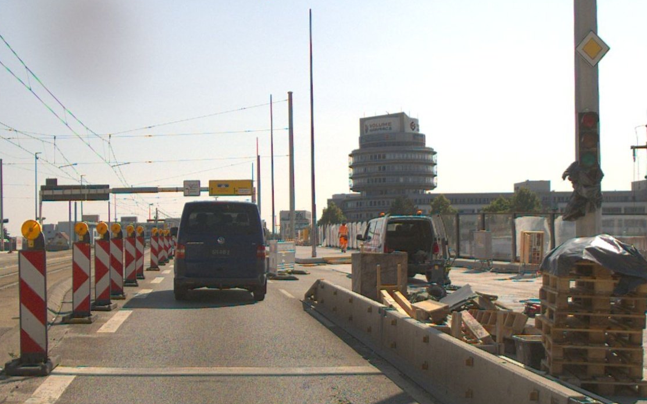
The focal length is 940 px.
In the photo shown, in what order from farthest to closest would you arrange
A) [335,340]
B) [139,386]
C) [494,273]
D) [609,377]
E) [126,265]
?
[494,273]
[126,265]
[335,340]
[609,377]
[139,386]

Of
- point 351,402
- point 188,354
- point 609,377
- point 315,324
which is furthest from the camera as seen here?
point 315,324

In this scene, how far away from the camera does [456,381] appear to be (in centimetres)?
823

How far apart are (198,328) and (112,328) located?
4.11 ft

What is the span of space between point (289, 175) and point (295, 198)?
1.40m

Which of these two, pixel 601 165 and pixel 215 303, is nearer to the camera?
pixel 601 165

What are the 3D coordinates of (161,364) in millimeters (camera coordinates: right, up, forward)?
(-1767, -1694, 10131)

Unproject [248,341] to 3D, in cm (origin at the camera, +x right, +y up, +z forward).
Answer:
(-98, -175, 1224)

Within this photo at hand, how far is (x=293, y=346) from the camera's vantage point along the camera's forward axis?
11.8 m

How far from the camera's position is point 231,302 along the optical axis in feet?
60.5

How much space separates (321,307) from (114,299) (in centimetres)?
372

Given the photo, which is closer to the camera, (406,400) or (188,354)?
(406,400)

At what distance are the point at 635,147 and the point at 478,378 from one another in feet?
134

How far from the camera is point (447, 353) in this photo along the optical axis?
337 inches

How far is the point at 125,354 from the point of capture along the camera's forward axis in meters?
10.8

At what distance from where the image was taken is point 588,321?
931cm

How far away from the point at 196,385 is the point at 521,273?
26.1 meters

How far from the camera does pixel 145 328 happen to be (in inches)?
536

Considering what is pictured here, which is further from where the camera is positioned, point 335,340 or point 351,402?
point 335,340

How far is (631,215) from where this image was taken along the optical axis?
32558mm

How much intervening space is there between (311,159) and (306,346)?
3650cm

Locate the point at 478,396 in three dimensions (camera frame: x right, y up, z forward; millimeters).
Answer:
(1232, -1481, 7582)

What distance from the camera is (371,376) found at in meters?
9.44
